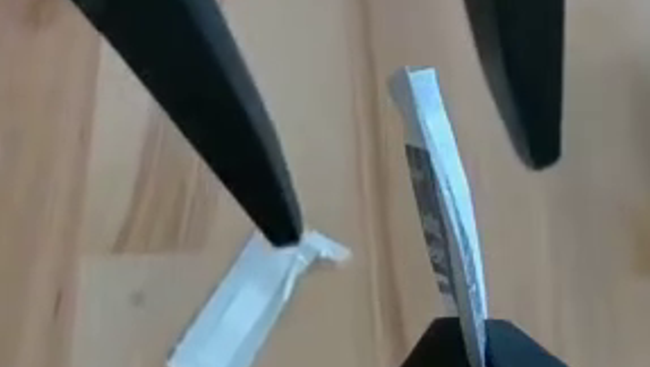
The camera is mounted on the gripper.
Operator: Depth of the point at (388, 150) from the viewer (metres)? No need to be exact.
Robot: Somewhere near 0.26 metres.
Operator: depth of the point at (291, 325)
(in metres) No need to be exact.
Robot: Its depth is about 0.24 metres.
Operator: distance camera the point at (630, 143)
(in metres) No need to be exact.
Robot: Estimated at 0.26 metres.
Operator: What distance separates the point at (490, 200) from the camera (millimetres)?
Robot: It's 254 millimetres away.
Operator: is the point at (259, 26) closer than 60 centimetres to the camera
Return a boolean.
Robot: true
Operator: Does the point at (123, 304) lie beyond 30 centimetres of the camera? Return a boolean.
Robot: false
